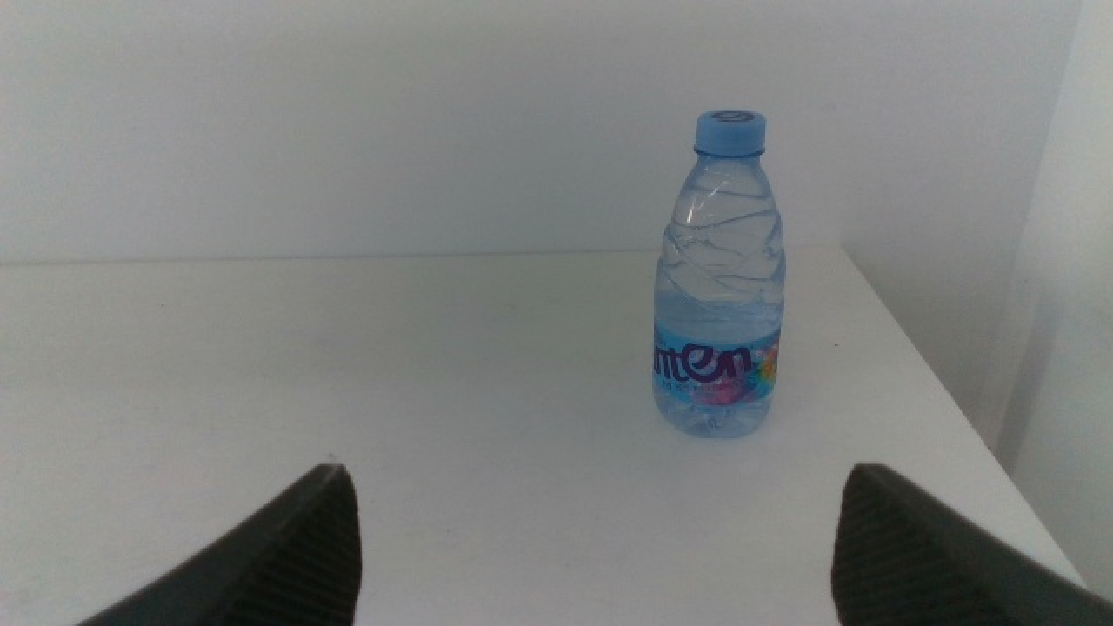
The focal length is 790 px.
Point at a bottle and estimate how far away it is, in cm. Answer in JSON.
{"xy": [720, 266], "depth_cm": 36.8}
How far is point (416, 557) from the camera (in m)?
0.345
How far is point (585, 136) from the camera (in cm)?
59.8
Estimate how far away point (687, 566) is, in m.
0.339
